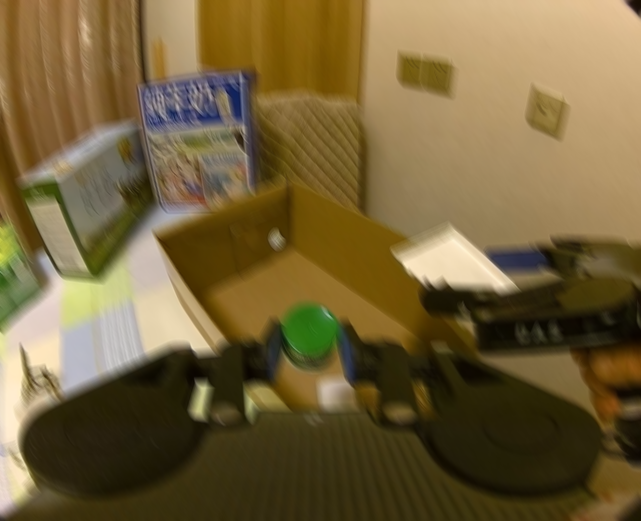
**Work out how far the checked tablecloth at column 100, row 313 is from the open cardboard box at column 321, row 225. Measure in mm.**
372 mm.

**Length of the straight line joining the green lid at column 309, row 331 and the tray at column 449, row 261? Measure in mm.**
135 mm.

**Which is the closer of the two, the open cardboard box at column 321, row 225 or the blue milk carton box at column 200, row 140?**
The open cardboard box.

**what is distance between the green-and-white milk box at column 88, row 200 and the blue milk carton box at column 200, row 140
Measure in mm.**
239 mm.

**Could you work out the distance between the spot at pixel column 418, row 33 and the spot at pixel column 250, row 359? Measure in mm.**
849 mm.

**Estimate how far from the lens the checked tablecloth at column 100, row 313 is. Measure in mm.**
377 mm.

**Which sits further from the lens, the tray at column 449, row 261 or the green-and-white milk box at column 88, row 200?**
The green-and-white milk box.

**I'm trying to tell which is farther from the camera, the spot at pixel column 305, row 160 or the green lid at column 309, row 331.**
The spot at pixel column 305, row 160.

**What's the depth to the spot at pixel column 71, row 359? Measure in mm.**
305 mm.

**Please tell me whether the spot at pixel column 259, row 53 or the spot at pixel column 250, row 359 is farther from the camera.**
The spot at pixel column 259, row 53.

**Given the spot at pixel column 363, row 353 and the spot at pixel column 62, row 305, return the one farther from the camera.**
The spot at pixel column 62, row 305.

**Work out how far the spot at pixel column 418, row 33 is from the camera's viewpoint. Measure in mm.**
594 mm.

